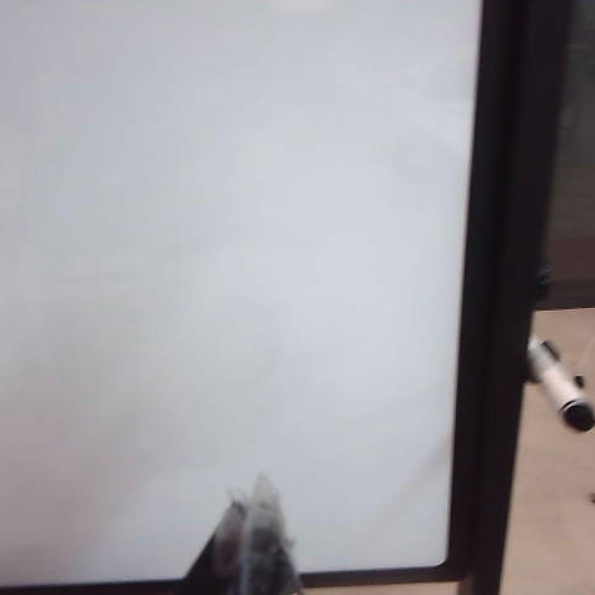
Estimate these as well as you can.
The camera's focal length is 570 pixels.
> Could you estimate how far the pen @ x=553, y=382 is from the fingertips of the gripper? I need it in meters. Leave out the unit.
0.250
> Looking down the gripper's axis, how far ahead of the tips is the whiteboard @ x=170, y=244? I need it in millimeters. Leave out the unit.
213
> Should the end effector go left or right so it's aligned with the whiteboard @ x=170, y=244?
left
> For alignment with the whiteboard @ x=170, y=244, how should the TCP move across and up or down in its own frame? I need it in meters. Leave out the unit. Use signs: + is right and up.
[-0.067, -0.057]
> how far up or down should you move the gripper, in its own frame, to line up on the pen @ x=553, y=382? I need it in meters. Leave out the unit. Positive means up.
-0.117
